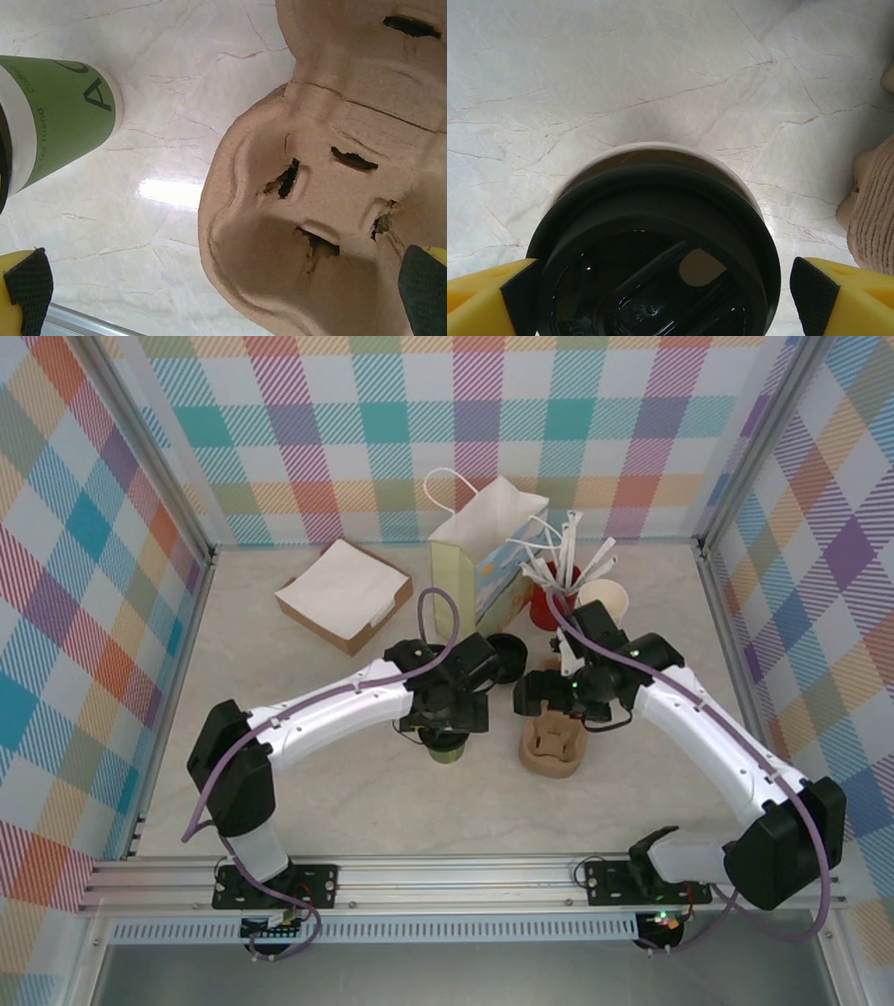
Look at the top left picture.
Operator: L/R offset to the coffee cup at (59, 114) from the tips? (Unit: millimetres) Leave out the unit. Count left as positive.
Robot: +89
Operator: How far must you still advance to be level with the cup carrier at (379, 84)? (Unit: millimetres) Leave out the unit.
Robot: 53
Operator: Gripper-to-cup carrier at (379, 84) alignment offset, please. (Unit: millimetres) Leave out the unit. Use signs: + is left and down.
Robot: (-52, -28)
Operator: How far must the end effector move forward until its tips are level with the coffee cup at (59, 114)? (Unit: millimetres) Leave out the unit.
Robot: 120
